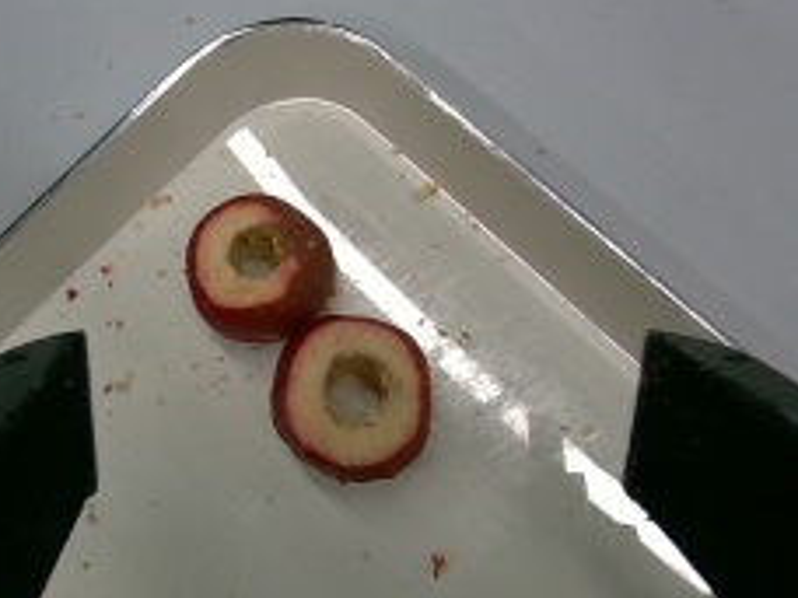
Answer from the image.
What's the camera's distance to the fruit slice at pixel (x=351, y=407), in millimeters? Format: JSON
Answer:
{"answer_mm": 136}
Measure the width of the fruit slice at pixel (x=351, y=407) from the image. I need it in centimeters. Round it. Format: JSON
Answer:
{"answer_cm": 3}
